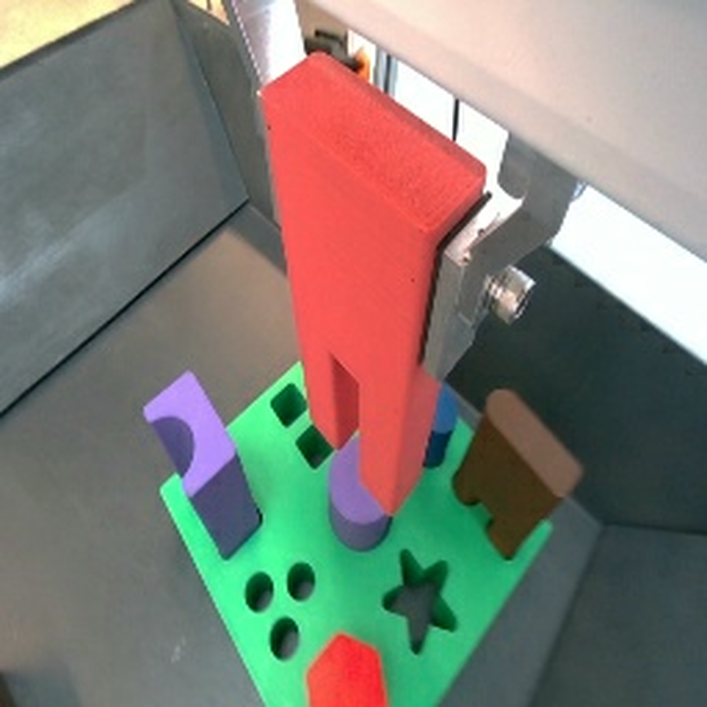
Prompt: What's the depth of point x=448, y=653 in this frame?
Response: 306 millimeters.

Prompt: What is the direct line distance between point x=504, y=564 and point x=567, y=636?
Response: 81 millimeters.

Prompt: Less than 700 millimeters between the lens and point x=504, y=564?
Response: Yep.

